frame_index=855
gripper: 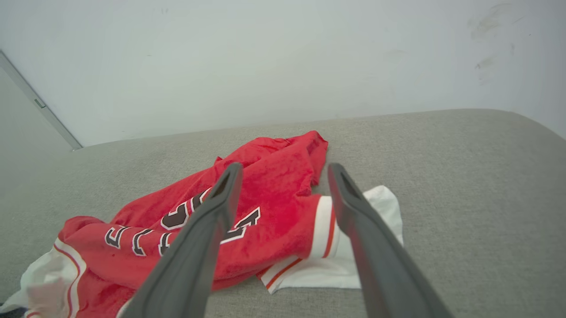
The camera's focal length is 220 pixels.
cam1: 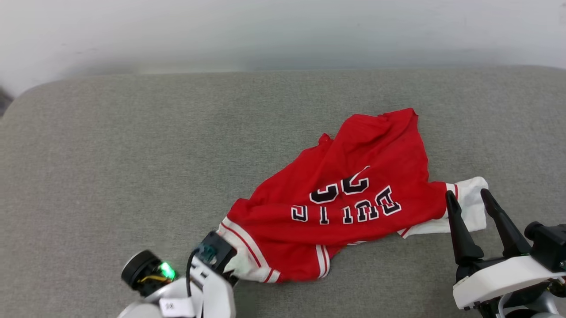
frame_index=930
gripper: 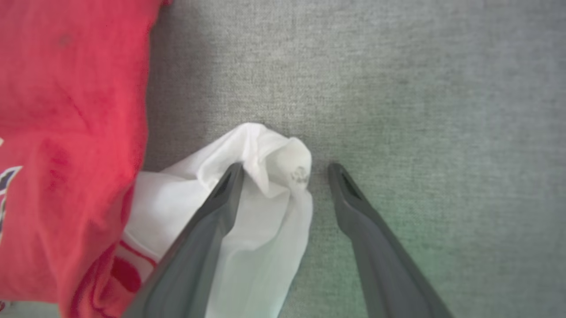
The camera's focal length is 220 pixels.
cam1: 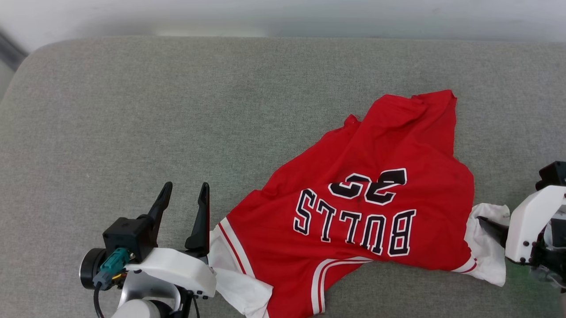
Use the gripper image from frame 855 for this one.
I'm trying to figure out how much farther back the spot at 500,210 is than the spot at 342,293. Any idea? Around 30 mm.
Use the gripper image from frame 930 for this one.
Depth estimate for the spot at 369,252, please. Around 68 mm.
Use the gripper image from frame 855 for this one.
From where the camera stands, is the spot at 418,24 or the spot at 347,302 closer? The spot at 347,302.
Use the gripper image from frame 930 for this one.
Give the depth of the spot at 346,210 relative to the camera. Around 83 mm.
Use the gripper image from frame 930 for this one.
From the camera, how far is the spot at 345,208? Around 83 mm.
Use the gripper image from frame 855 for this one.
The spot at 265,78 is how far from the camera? Around 592 mm.
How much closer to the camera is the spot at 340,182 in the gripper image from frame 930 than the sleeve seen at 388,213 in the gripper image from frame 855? 90 mm.
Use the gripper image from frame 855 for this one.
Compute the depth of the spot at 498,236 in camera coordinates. Around 196 mm.
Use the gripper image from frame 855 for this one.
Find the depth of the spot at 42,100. Around 766 mm.
